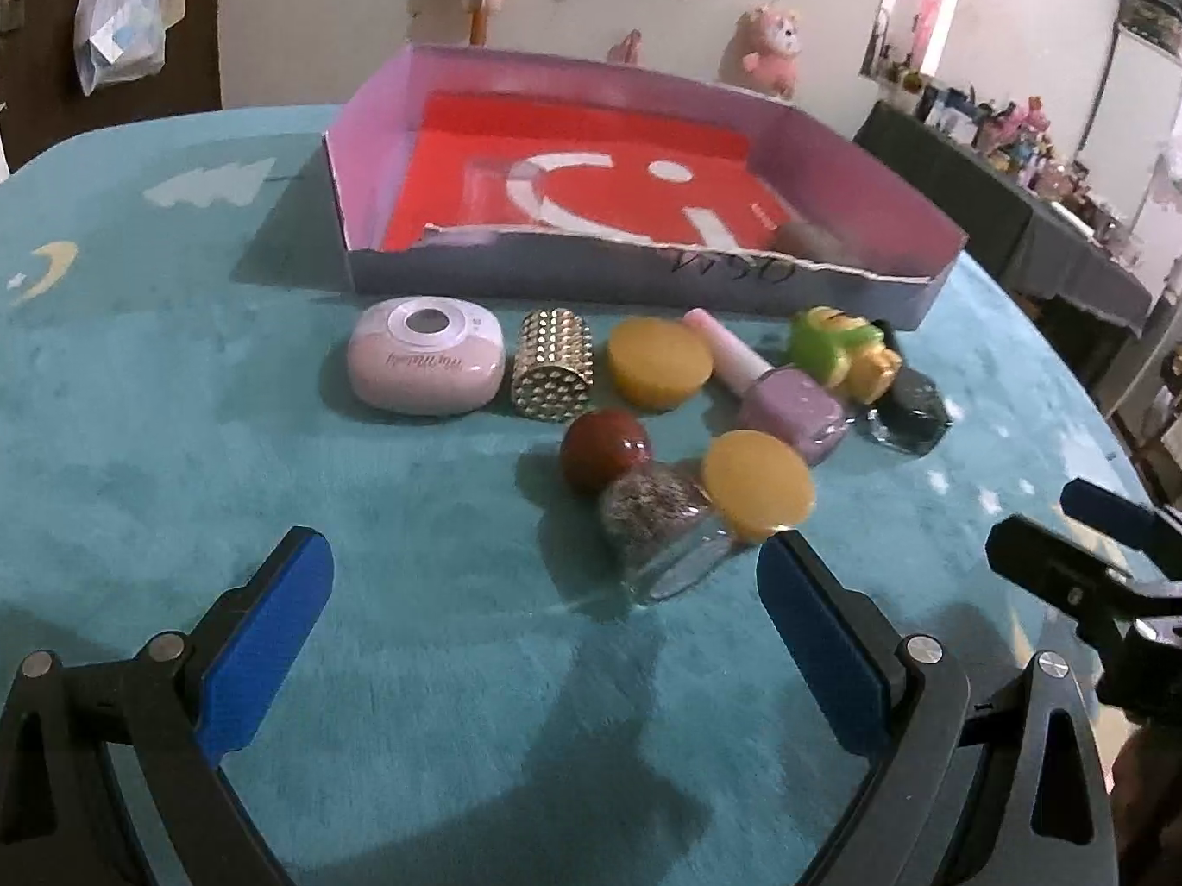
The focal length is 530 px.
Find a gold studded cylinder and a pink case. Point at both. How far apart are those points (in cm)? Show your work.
Gold studded cylinder: at (553, 369), depth ≈ 16.1 cm
Pink case: at (426, 356), depth ≈ 15.5 cm
Gap across the image ≈ 3.8 cm
Depth gap = 16.1 - 15.5 = 0.6 cm
Distance = √(gap across the image² + depth gap²) = √(3.8² + 0.6²) = 3.8 cm
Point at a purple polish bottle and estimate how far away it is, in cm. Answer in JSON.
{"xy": [793, 408], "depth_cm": 16.8}
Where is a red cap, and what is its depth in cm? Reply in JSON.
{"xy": [606, 452], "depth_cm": 14.0}
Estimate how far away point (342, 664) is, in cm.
10.8
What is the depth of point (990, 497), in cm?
17.3
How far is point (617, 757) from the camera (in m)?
0.101
